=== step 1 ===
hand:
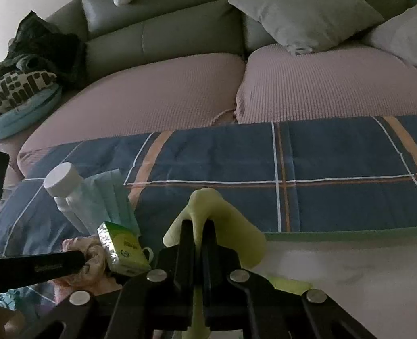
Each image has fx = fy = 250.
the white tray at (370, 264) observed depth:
202 mm.
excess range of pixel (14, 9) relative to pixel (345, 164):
781 mm.
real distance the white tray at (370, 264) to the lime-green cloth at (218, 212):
197 mm.
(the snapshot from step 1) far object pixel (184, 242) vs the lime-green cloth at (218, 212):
The lime-green cloth at (218, 212).
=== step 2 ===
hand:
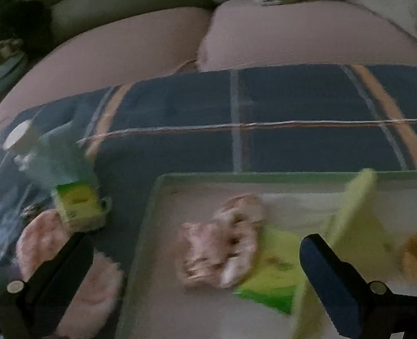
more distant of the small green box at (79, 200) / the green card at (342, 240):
The small green box.
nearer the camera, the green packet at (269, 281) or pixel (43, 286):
Pixel (43, 286).
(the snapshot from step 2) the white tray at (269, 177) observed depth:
230 mm.
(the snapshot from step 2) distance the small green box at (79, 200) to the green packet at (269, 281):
215 mm.
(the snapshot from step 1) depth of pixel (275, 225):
271 mm.
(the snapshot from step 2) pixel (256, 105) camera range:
331 mm.
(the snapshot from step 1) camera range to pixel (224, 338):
190 mm.
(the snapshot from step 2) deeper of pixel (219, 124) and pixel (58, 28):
Pixel (58, 28).
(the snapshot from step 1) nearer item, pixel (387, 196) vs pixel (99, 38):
Pixel (387, 196).
